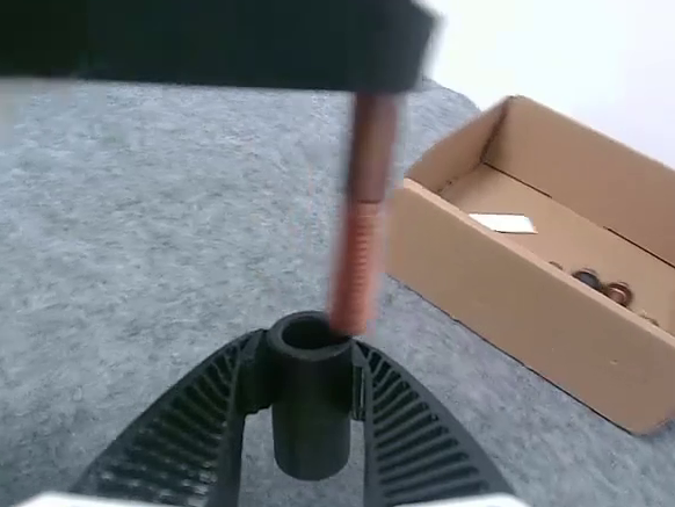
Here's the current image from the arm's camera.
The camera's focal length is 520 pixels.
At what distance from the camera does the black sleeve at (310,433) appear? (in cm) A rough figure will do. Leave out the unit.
13
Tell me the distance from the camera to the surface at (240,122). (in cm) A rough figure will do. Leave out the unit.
42
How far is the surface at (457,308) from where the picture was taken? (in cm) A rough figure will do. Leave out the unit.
32
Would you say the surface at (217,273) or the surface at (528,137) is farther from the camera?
surface at (528,137)
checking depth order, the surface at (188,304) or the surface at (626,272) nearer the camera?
surface at (188,304)
